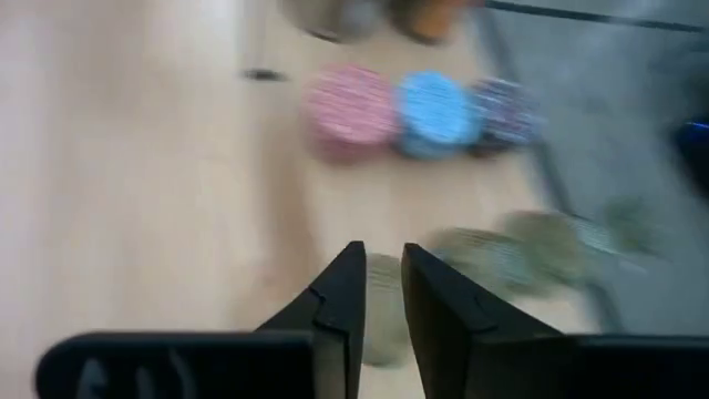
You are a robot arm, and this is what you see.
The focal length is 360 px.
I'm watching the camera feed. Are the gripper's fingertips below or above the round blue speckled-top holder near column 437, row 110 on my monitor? In the image, the gripper's fingertips are below the round blue speckled-top holder near column 437, row 110.
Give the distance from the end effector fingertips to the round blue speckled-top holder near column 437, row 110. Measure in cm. 17.1 centimetres, roughly.
